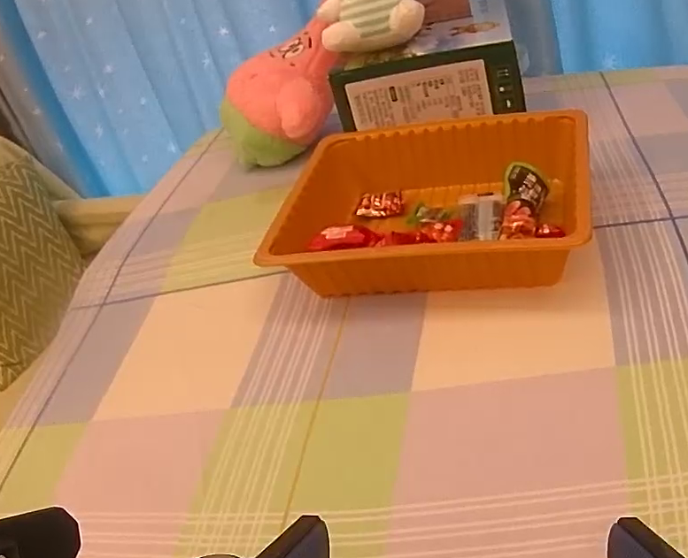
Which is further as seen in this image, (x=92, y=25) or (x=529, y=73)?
(x=92, y=25)

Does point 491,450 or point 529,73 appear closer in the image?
point 491,450

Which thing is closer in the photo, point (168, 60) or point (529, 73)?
point (529, 73)

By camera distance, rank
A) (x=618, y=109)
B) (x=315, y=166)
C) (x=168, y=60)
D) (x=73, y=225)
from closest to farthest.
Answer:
(x=315, y=166) → (x=618, y=109) → (x=168, y=60) → (x=73, y=225)

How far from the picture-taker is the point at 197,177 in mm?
910

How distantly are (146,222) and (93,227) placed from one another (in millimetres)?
736

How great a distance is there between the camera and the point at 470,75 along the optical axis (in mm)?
677

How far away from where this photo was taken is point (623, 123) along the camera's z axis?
70.4 centimetres

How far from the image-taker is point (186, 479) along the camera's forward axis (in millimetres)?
466

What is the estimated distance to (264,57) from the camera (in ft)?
2.730

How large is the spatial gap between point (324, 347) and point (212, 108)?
0.931 meters

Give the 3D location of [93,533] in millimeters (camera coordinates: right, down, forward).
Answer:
(-196, 182, 450)

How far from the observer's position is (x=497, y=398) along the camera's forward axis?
1.437ft

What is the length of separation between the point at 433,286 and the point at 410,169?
17.5 cm

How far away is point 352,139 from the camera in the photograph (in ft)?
2.224

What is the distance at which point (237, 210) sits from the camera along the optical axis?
2.575 feet

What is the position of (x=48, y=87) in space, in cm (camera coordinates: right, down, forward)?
(-74.7, -48.9, 149.4)

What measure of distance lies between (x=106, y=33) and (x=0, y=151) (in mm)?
410

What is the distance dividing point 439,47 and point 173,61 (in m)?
0.798

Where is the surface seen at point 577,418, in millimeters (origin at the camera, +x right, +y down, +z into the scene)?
(149, 89, 401)

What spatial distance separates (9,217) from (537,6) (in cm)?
113.8

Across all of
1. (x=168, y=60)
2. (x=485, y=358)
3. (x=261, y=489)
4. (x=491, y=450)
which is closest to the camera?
(x=491, y=450)

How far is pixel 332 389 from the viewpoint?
49.6cm
